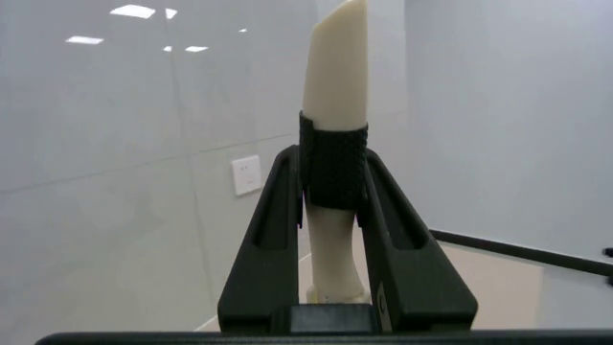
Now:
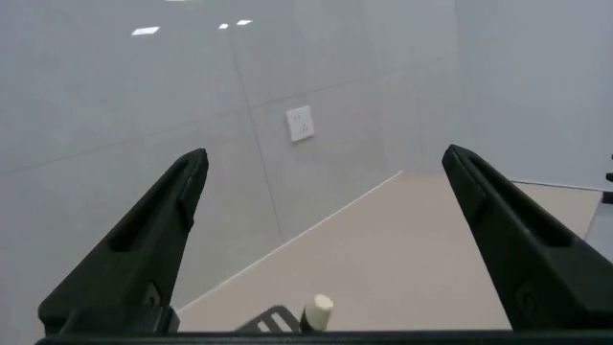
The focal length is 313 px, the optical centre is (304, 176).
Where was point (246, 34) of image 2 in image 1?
[194, 65]
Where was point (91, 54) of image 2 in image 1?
out of view
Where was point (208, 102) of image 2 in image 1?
[140, 142]
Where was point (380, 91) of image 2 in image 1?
hidden
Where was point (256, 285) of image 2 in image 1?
out of view
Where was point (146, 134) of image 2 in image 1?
[44, 180]
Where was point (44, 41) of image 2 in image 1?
out of view
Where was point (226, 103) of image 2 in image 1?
[164, 144]
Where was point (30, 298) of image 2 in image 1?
out of view
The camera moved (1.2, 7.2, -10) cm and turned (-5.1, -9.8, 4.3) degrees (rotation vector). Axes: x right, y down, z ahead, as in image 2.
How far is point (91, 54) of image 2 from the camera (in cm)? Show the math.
Same point in image 1: out of view, so can't triangulate
Depth by eye ≈ 55.0 cm
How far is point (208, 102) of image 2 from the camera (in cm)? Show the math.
Same point in image 1: (140, 142)
Lens distortion: small
With the camera's turn undone = (140, 142) rotated by (5.1, 9.8, -4.3) degrees = (199, 127)
Disparity in y = 127 - 102 = 25 px
Pixels from centre = 127 - 176 = -49 px
Depth = (focal length · move down - pixels from centre · move ahead) / disparity = (313 · 7.2 - (-49) · (-10)) / 25 = (2253.6 - 490) / 25 = 1763.6 / 25 = 70.5 cm
